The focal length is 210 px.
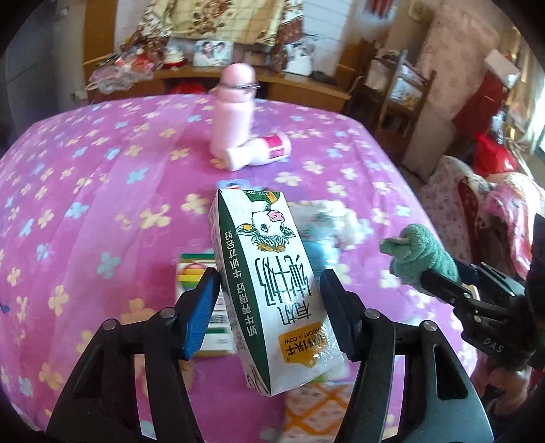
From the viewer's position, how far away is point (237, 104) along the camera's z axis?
28.1 cm

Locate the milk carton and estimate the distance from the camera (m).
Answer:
(269, 292), 0.097 m

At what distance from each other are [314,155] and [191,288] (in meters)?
0.361

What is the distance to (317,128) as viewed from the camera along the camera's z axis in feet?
1.744

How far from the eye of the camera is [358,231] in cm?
30.9

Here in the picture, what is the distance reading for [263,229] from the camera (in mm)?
117

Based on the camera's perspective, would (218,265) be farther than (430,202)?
No

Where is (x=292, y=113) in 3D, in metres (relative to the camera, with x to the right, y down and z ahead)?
(0.066, -0.324, 0.565)

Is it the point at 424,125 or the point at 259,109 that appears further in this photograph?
the point at 424,125

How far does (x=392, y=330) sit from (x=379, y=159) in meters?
0.547

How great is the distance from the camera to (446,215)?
72.6 cm

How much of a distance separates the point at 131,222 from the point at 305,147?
0.372m

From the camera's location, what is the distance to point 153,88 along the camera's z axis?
37.21 inches

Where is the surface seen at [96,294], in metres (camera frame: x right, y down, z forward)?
(-0.199, 0.083, 0.169)

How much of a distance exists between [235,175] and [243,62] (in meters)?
1.395

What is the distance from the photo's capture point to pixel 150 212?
0.841ft

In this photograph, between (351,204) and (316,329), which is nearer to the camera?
(316,329)

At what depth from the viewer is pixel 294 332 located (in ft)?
0.297
